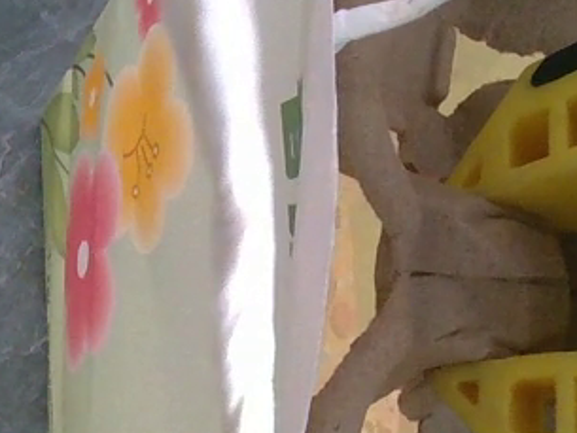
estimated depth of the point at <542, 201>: 150 millimetres.
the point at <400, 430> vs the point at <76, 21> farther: The point at <76, 21>.
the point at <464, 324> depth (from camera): 139 millimetres.
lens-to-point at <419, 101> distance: 179 millimetres.
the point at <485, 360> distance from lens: 142 millimetres.
